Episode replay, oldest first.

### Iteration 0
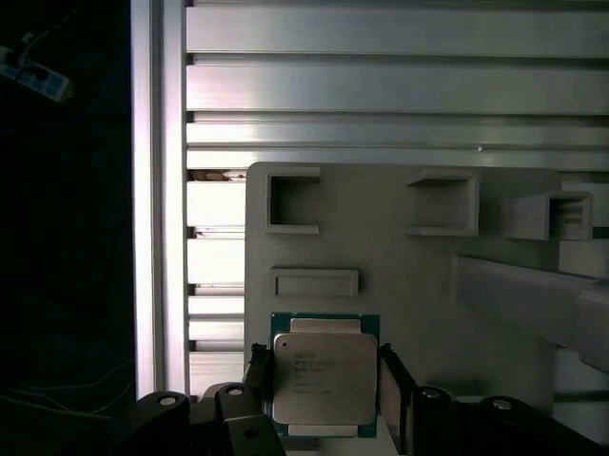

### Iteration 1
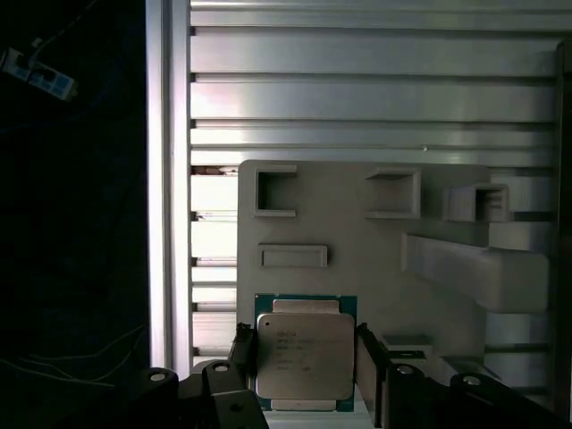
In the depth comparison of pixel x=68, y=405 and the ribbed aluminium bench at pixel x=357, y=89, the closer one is the ribbed aluminium bench at pixel x=357, y=89.
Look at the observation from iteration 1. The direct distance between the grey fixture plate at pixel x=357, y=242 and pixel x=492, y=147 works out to 15 cm.
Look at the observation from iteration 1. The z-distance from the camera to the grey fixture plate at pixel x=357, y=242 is 30 cm.
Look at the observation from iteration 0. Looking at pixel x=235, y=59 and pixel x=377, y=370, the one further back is pixel x=235, y=59.
